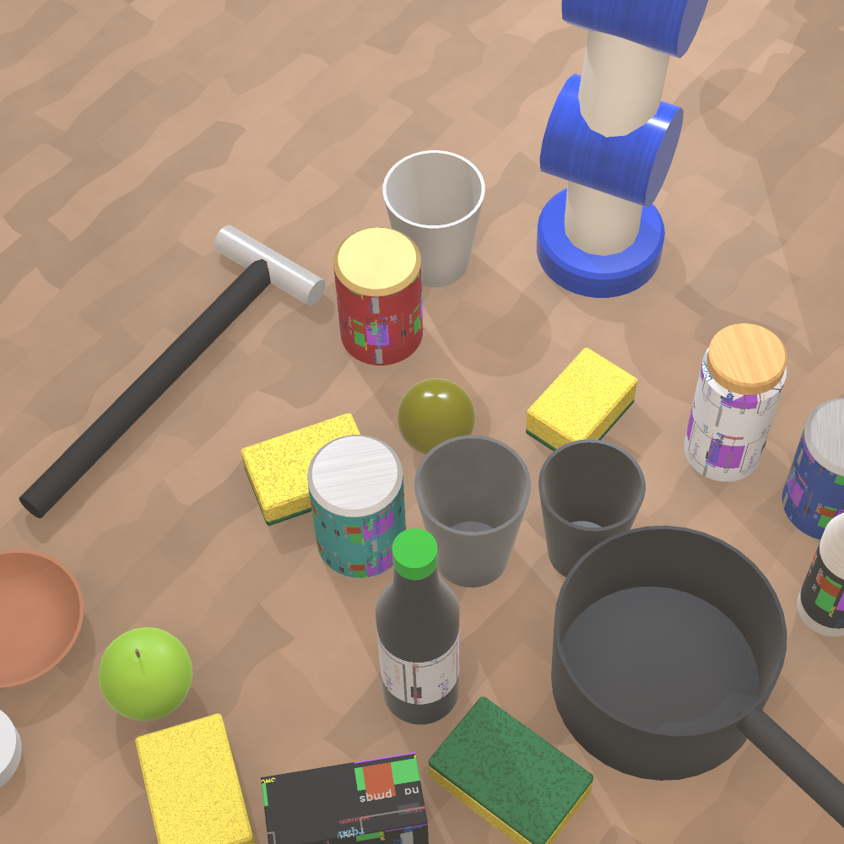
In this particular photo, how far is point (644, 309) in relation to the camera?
4.770ft

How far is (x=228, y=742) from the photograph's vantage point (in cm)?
119.7

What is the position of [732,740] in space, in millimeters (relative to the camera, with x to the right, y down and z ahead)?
(227, 234, 1177)

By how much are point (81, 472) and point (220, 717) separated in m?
0.268

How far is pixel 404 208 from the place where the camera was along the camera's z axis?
145.9 centimetres

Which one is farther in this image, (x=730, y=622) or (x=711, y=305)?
(x=711, y=305)

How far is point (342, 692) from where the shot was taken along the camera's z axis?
4.123ft

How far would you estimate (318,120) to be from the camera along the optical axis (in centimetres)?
158.7

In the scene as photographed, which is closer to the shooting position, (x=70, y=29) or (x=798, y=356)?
(x=798, y=356)

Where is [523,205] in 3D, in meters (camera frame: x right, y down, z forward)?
(0.096, -0.205, 1.523)

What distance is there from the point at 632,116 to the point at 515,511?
0.336m

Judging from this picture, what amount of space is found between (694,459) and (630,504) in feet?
0.355

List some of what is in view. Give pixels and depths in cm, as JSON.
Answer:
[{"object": "bottle", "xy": [418, 633], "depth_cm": 111.6}, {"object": "ball", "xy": [435, 413], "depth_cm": 132.1}]

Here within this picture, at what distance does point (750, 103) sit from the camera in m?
1.589

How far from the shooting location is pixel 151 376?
1.392 metres

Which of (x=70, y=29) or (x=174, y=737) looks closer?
(x=174, y=737)

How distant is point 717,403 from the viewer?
4.142 feet

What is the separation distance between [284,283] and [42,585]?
350 mm
